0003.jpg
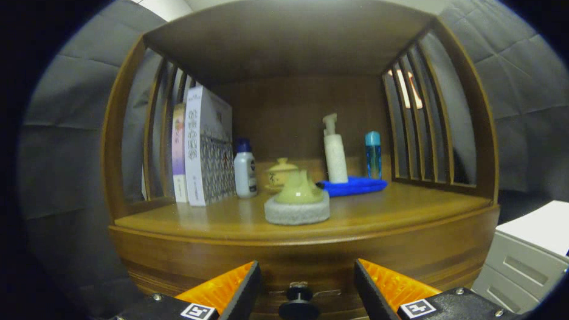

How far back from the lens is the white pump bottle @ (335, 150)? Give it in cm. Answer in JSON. {"estimate_cm": 42.7}
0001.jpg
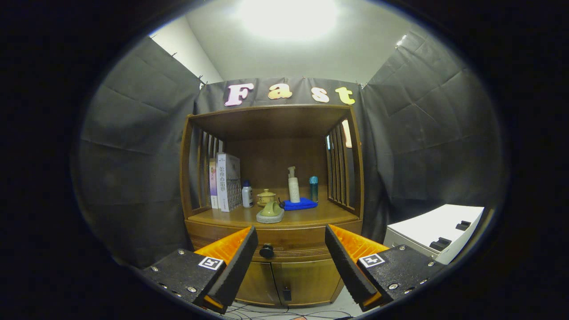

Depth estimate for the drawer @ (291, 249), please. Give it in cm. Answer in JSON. {"estimate_cm": 33.9}
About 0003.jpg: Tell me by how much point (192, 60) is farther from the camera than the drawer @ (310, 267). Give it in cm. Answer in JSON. {"estimate_cm": 21.9}
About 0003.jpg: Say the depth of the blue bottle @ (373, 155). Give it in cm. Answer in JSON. {"estimate_cm": 40.7}
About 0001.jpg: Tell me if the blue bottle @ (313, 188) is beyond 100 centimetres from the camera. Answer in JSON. {"estimate": false}
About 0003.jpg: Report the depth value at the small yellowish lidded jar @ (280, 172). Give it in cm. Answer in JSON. {"estimate_cm": 39.1}
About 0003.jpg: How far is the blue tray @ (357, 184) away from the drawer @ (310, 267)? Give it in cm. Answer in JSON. {"estimate_cm": 22.5}
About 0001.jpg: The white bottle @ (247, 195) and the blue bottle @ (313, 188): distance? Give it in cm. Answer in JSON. {"estimate_cm": 27.8}
